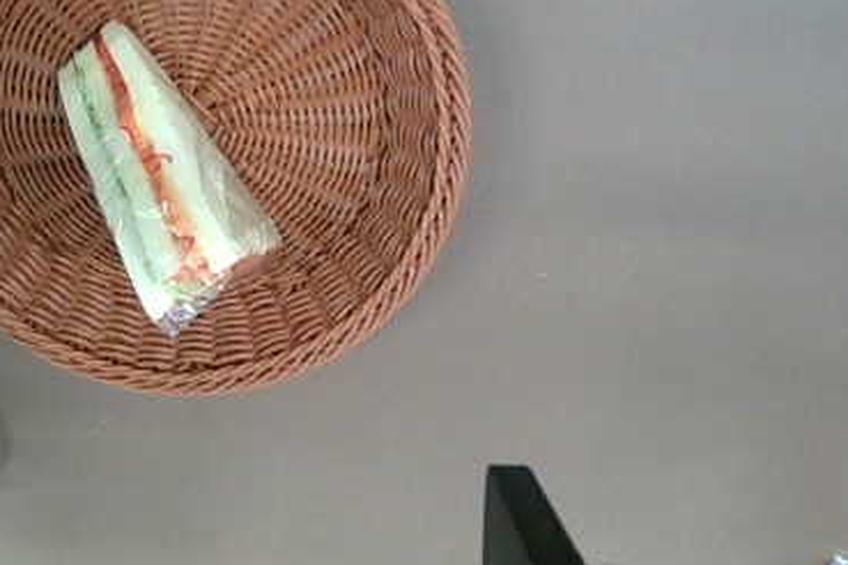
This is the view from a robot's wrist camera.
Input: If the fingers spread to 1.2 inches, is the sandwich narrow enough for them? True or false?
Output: false
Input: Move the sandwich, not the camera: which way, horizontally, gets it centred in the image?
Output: right
